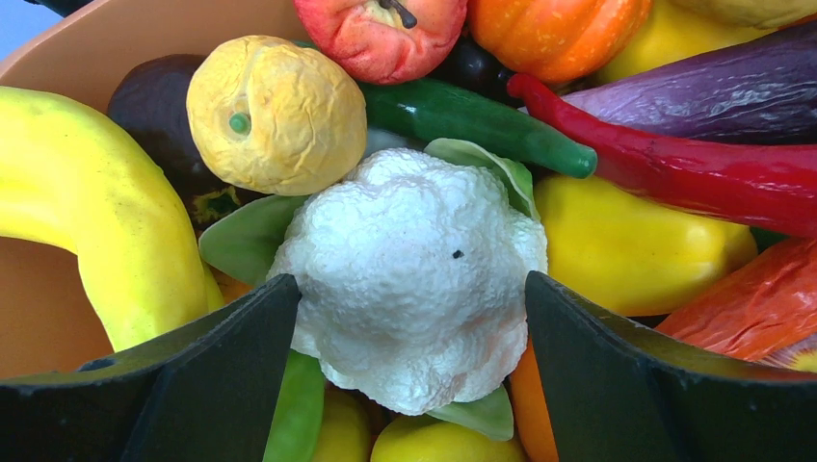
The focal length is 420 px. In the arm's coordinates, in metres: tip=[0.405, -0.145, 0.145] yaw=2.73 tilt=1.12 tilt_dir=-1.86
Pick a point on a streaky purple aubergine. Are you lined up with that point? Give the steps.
Streaky purple aubergine: pixel (713, 91)
Where the gripper would land if lowered vertically: (409, 284)
Error right in the picture: about 0.104 m
Error up in the picture: about 0.060 m
Picture right, in the arm's axes = (cos(yaw), sin(yaw)) = (cos(2.73), sin(2.73)) = (-0.916, 0.400)
Picture up, in the arm's axes = (-sin(yaw), cos(yaw)) = (-0.400, -0.916)
Move = error right * picture right + error up * picture up = 0.104 * (-0.916, 0.400) + 0.060 * (-0.400, -0.916) = (-0.119, -0.013) m
Goal = tip + move = (0.405, -0.145) + (-0.119, -0.013) = (0.286, -0.158) m
Distance to move = sqrt((-0.119)^2 + (-0.013)^2) = 0.120 m
Lined up (within 0.02 m)? 0.120 >= 0.02, so no
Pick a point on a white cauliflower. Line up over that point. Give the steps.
White cauliflower: pixel (409, 289)
Where the gripper would land if lowered vertically: (409, 284)
Error right in the picture: about 0.001 m
Error up in the picture: about -0.003 m
Picture right, in the arm's axes = (cos(yaw), sin(yaw)) = (cos(2.73), sin(2.73)) = (-0.916, 0.400)
Picture up, in the arm's axes = (-sin(yaw), cos(yaw)) = (-0.400, -0.916)
Move = error right * picture right + error up * picture up = 0.001 * (-0.916, 0.400) + (-0.003) * (-0.400, -0.916) = (0.000, 0.003) m
Goal = tip + move = (0.405, -0.145) + (0.000, 0.003) = (0.405, -0.142) m
Distance to move = sqrt(0.000^2 + 0.003^2) = 0.003 m
Lined up before the move (within 0.02 m)? 0.003 < 0.02, so yes
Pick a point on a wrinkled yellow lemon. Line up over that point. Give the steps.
Wrinkled yellow lemon: pixel (275, 111)
Where the gripper would land if lowered vertically: (409, 284)
Error right in the picture: about -0.033 m
Error up in the picture: about 0.051 m
Picture right, in the arm's axes = (cos(yaw), sin(yaw)) = (cos(2.73), sin(2.73)) = (-0.916, 0.400)
Picture up, in the arm's axes = (-sin(yaw), cos(yaw)) = (-0.400, -0.916)
Move = error right * picture right + error up * picture up = -0.033 * (-0.916, 0.400) + 0.051 * (-0.400, -0.916) = (0.010, -0.060) m
Goal = tip + move = (0.405, -0.145) + (0.010, -0.060) = (0.415, -0.205) m
Distance to move = sqrt(0.010^2 + (-0.060)^2) = 0.061 m
Lined up before the move (within 0.02 m)? 0.061 >= 0.02, so no
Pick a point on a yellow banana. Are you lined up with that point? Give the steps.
Yellow banana: pixel (116, 240)
Where the gripper would land if lowered vertically: (409, 284)
Error right in the picture: about -0.074 m
Error up in the picture: about 0.009 m
Picture right, in the arm's axes = (cos(yaw), sin(yaw)) = (cos(2.73), sin(2.73)) = (-0.916, 0.400)
Picture up, in the arm's axes = (-sin(yaw), cos(yaw)) = (-0.400, -0.916)
Move = error right * picture right + error up * picture up = -0.074 * (-0.916, 0.400) + 0.009 * (-0.400, -0.916) = (0.064, -0.038) m
Goal = tip + move = (0.405, -0.145) + (0.064, -0.038) = (0.469, -0.183) m
Distance to move = sqrt(0.064^2 + (-0.038)^2) = 0.074 m
Lined up (within 0.02 m)? 0.074 >= 0.02, so no
